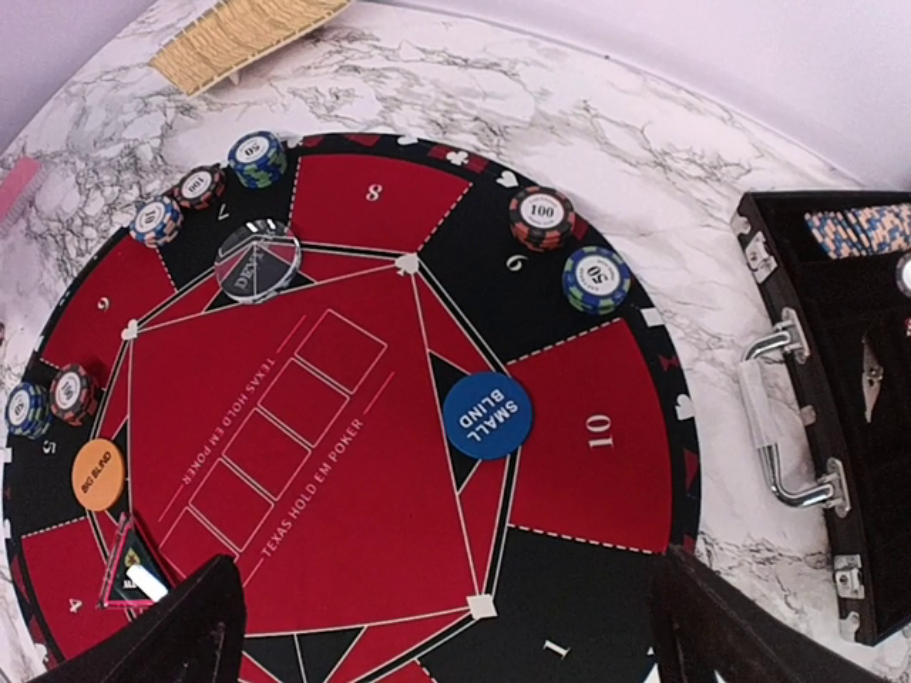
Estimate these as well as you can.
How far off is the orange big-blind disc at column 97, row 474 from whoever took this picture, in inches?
10.2in.
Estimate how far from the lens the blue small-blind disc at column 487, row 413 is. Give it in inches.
10.3in.
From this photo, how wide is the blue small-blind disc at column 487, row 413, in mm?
48mm.
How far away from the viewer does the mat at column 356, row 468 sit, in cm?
25.7cm.
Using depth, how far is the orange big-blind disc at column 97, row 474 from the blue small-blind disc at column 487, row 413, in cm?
25.4cm.
